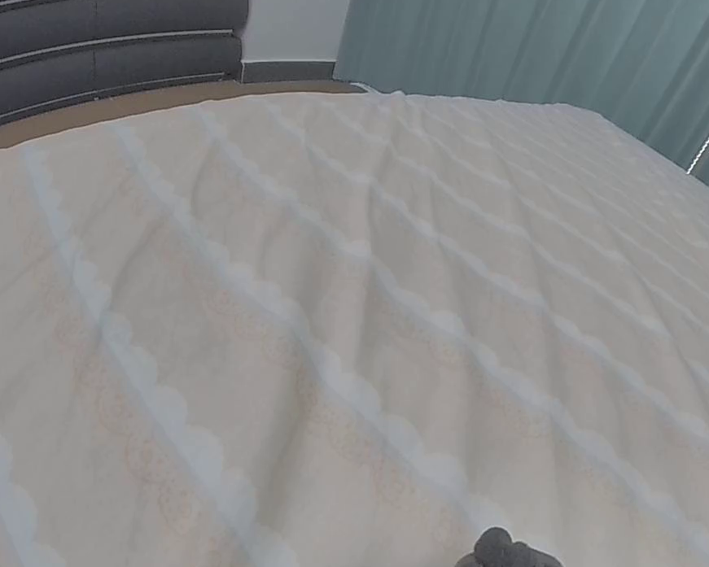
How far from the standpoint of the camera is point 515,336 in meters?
0.250

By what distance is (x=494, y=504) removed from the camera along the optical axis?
16.4 centimetres

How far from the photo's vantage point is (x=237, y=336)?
0.223m

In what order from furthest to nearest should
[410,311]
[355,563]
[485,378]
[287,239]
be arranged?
[287,239]
[410,311]
[485,378]
[355,563]

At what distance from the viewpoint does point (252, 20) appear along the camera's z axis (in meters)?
1.724

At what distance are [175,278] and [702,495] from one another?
334 mm

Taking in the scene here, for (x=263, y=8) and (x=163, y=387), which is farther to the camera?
(x=263, y=8)

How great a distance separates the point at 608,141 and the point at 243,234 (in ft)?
2.637

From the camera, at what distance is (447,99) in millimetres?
649

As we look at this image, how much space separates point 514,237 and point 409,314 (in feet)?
0.500

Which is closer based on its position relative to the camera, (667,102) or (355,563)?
(355,563)

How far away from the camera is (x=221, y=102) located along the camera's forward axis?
439 mm

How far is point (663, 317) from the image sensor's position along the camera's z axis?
0.969 feet

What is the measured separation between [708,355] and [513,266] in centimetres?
19.2

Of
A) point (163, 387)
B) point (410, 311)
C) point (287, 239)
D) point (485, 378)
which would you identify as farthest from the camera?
point (287, 239)

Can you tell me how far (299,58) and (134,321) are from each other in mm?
2113

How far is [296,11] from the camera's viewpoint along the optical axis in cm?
184.4

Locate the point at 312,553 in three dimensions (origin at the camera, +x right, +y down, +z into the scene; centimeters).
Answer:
(-2.2, 10.0, 14.6)

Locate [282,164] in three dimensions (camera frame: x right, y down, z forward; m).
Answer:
(-0.063, -0.100, 0.371)

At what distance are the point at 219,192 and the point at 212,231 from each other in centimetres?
4.8

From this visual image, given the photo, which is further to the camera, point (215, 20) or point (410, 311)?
point (215, 20)

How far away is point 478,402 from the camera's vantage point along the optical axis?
0.207m

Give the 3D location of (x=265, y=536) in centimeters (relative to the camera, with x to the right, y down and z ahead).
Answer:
(-3.9, 9.3, 14.9)
